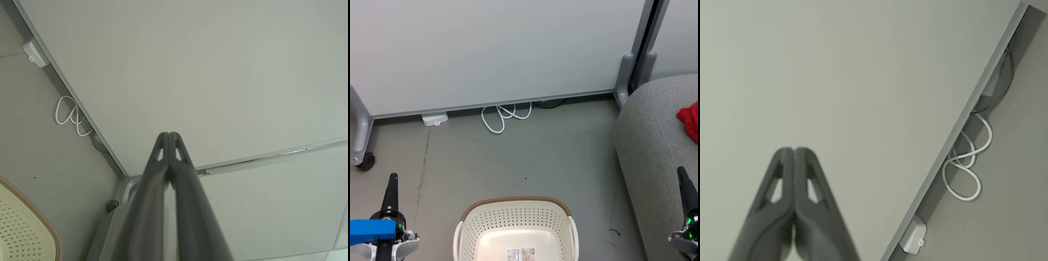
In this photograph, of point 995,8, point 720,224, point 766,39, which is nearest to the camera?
point 766,39

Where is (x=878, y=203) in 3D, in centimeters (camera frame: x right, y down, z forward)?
(0.9, 18.7, 90.7)

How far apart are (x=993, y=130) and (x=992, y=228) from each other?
21.8cm

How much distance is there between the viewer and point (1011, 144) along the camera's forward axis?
0.787 metres

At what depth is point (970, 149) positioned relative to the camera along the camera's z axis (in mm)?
905

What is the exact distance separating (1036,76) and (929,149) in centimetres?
26.3

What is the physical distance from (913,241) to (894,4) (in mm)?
631

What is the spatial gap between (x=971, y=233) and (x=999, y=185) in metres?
0.128

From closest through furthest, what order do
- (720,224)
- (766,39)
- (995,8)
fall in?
(766,39), (995,8), (720,224)

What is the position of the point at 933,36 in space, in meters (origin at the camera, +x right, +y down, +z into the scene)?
(0.115, -0.189, 0.738)

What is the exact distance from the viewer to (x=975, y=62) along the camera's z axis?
0.783 metres

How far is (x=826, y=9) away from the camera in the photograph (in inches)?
26.15

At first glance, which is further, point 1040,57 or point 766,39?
point 1040,57

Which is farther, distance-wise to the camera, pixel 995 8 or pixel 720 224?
pixel 720 224

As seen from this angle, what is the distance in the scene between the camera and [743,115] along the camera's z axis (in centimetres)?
72.0

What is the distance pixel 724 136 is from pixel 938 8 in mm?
521

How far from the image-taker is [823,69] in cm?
71.6

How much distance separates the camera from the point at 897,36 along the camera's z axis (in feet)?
2.363

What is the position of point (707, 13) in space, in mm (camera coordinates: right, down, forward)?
(-316, -227, 612)

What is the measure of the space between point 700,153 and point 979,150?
65.2 cm

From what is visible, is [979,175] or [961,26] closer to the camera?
[961,26]

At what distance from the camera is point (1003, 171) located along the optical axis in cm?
78.9

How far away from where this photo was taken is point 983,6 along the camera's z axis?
0.733 meters
